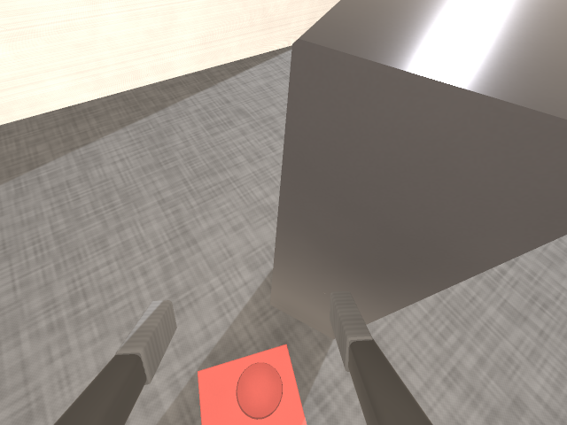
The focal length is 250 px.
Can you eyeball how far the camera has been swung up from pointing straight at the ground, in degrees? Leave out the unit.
33
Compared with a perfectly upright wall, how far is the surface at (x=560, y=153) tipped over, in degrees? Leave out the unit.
0
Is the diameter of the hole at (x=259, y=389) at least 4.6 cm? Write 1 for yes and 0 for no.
0
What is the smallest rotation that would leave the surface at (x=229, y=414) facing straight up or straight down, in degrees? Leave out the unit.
0
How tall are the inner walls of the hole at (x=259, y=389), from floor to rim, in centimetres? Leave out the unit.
0.8
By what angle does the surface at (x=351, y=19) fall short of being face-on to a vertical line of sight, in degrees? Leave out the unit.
0
